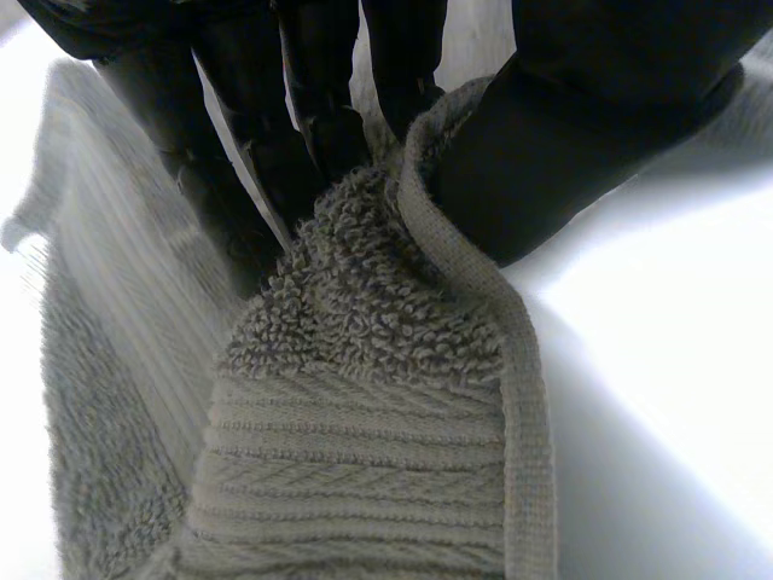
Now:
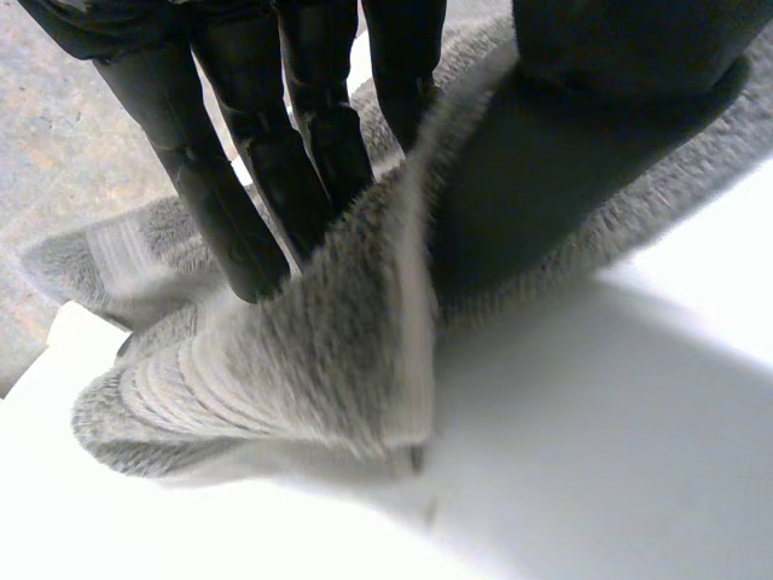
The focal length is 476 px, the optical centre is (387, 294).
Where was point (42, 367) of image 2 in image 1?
out of view
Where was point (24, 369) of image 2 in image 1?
out of view
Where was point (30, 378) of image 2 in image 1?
out of view
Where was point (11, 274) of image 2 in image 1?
out of view
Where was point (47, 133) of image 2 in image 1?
out of view
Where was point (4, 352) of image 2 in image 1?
out of view
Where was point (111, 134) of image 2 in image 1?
out of view
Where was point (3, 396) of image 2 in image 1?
out of view
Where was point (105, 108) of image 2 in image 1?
out of view
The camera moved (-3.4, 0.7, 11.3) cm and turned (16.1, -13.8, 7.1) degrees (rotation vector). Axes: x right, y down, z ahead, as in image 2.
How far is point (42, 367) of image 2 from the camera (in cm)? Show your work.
Same point in image 1: out of view, so can't triangulate
Depth ~ 52.4 cm
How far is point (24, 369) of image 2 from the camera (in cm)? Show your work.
Same point in image 1: out of view, so can't triangulate
Depth ~ 57.9 cm
